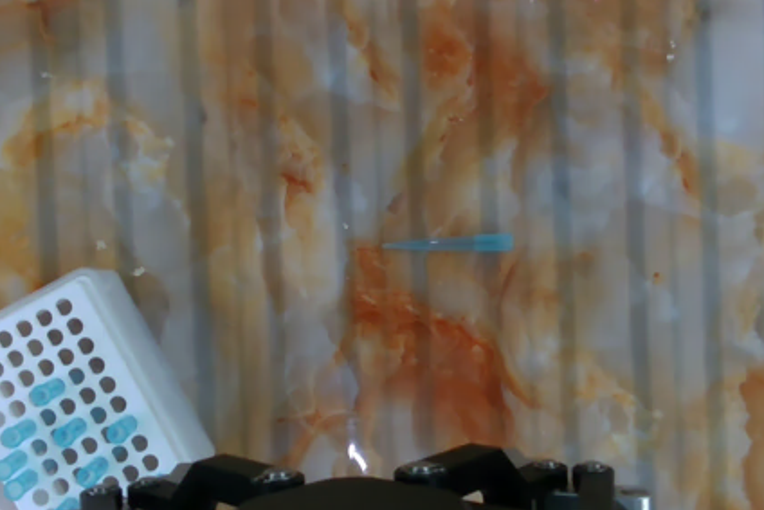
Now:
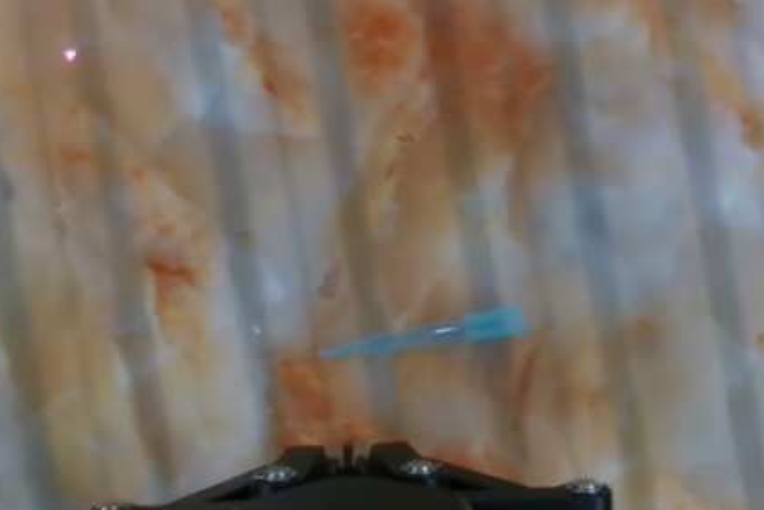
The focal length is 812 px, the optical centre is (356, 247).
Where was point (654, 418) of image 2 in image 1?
[583, 315]
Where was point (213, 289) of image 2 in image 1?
[321, 196]
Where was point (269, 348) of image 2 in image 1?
[351, 238]
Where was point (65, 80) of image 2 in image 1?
[247, 53]
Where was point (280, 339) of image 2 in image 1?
[359, 234]
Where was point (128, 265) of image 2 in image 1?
[271, 175]
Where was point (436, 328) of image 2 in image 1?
[457, 240]
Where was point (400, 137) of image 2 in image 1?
[451, 119]
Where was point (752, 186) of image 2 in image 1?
[663, 179]
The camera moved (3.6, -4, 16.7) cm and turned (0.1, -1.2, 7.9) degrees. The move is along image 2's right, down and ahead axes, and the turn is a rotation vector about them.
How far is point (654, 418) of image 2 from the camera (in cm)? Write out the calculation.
Match in image 1: (583, 315)
Lens distortion: small
With the camera's turn undone = (583, 315) rotated by (-0.1, 1.2, -7.9) degrees = (609, 284)
Shift in y = 284 - 418 = -134 px
Pixels from centre = 284 - 247 = 37 px
Depth = (focal length * move down - pixels from centre * move ahead) / shift = (812 * (-4) - 37 * 16.7) / (-134) = (-3248 - 617.9) / (-134) = -3865.9 / (-134) = 28.9 cm
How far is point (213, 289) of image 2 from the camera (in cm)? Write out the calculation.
Match in image 1: (321, 196)
Lens distortion: small
With the camera's turn undone = (321, 196) rotated by (-0.1, 1.2, -7.9) degrees = (331, 202)
Shift in x = 331 - 213 = 118 px
Pixels from centre = 331 - 356 = -25 px
Depth = (focal length * move right - pixels from centre * move ahead) / shift = (812 * 3.6 - (-25) * 16.7) / 118 = (2923.2 - (-417.5)) / 118 = 3340.7 / 118 = 28.3 cm
